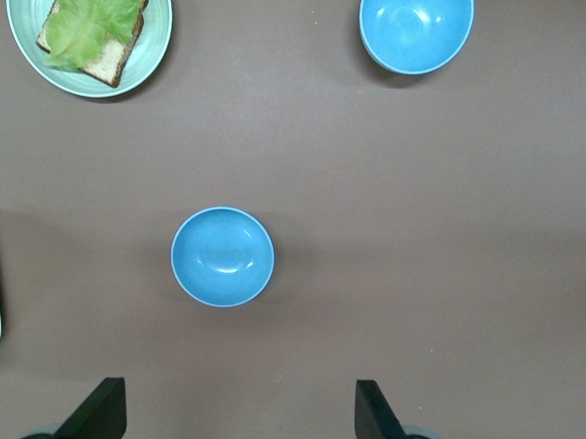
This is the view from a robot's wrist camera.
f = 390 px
[request] Should you shift left or right to be lined up with the blue bowl at 222,249?
[reply] My answer: left.
[request] need the TCP aimed at the blue bowl at 222,249, camera frame up or down?
[reply] Up, in the image.
